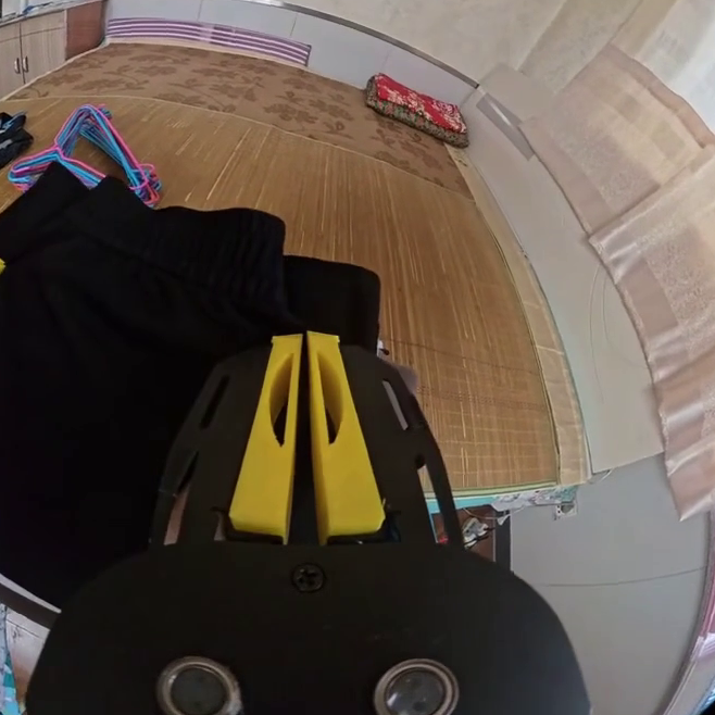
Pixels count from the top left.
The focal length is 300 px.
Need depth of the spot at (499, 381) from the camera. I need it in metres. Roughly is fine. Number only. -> 0.55
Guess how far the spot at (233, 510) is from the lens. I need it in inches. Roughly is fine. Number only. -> 2
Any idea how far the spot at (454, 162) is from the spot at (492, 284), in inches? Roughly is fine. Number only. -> 26
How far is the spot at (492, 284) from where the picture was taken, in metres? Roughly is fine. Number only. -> 0.69
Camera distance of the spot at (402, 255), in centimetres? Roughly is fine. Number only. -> 59
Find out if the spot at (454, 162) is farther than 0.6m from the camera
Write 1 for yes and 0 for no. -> 1
